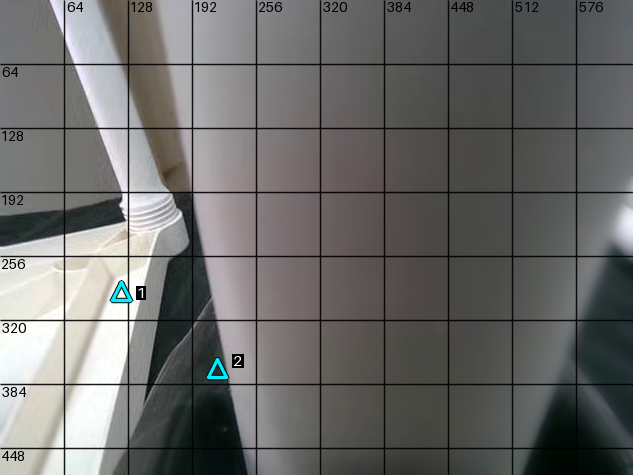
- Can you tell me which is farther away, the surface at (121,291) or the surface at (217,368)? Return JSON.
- {"value": "surface at (121,291)"}
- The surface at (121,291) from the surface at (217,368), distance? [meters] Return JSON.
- {"value_m": 0.355}
